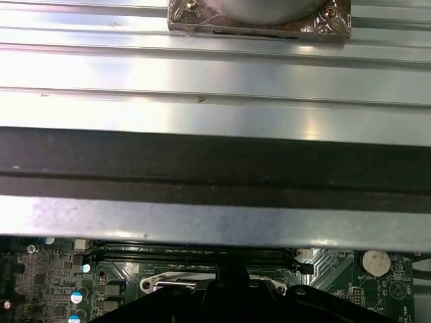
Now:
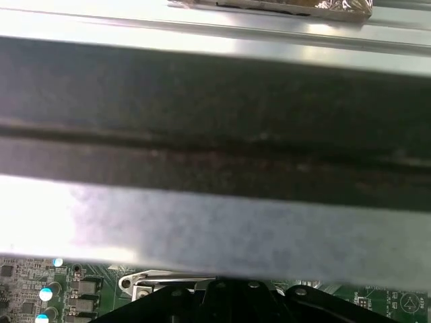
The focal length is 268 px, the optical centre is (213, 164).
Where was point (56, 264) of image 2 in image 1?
[84, 270]
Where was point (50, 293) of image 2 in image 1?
[80, 296]
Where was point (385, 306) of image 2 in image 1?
[376, 294]
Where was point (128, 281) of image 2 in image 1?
[148, 283]
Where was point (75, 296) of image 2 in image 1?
[102, 298]
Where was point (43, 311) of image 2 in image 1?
[74, 312]
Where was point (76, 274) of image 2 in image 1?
[101, 278]
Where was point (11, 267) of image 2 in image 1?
[43, 275]
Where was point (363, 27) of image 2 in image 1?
[345, 47]
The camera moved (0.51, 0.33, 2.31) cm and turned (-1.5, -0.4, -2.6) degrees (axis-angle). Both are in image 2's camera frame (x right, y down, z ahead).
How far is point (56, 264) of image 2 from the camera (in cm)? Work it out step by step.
In image 1: (84, 270)
Lens distortion: small
Without the rotation = (84, 270) rotated by (1.5, 0.4, 2.6) degrees = (83, 256)
Parallax in x = 83 − 56 = 27 px
Pixels from centre = 83 − 213 = -130 px
Depth = (focal length × move right − pixels from centre × move ahead) ÷ parallax = (268 × 0.51 − (-130) × 2.31) ÷ 27 = (136.68 − (-300.3)) ÷ 27 = 436.98 ÷ 27 = 16.2 cm
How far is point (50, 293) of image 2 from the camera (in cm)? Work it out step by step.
In image 1: (80, 296)
Lens distortion: small
Without the rotation = (80, 296) rotated by (1.5, 0.4, 2.6) degrees = (78, 281)
Parallax in x = 78 − 50 = 28 px
Pixels from centre = 78 − 213 = -135 px
Depth = (focal length × move right − pixels from centre × move ahead) ÷ parallax = (268 × 0.51 − (-135) × 2.31) ÷ 28 = (136.68 − (-311.85)) ÷ 28 = 448.53 ÷ 28 = 16.0 cm
